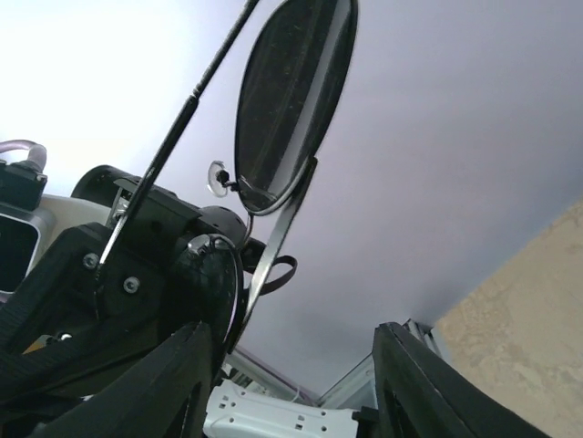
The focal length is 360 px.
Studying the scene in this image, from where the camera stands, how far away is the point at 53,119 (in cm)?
61.4

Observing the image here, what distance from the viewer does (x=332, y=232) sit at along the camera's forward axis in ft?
2.133

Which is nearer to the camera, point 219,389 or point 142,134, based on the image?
point 219,389

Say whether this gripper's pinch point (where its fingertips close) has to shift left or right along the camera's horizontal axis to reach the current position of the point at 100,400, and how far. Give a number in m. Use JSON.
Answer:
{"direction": "left", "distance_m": 0.030}

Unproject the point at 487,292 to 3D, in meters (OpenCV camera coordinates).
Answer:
(0.323, 0.124, 0.583)

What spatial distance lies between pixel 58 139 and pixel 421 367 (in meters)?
0.730

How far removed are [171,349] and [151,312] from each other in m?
0.083

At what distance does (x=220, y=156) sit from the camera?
2.030 ft

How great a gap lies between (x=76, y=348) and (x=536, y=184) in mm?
684

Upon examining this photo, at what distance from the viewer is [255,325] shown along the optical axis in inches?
28.96

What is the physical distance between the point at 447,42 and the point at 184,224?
20.64 inches

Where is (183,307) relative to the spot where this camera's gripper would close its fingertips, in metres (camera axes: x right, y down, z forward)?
(-0.045, 0.004, 0.050)

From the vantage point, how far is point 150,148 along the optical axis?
2.028 feet

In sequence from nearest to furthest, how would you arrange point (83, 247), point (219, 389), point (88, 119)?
1. point (83, 247)
2. point (219, 389)
3. point (88, 119)

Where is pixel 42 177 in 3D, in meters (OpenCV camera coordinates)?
(-0.131, -0.021, 0.185)

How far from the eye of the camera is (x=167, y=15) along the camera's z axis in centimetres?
53.9

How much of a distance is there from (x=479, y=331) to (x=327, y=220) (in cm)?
29.9

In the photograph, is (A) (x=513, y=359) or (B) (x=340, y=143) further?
(B) (x=340, y=143)

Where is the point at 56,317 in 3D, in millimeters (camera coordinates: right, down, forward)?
(-98, 42, 147)

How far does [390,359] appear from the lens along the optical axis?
81 millimetres

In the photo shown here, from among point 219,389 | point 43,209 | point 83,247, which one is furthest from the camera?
point 219,389

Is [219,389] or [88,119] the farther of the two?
[88,119]

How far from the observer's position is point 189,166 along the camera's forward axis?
2.068ft

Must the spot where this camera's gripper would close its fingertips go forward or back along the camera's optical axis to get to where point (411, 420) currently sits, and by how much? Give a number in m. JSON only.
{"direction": "back", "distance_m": 0.025}

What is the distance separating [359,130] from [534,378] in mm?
414

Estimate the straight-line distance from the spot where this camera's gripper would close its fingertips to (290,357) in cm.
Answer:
71.7

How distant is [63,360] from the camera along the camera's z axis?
11.5 cm
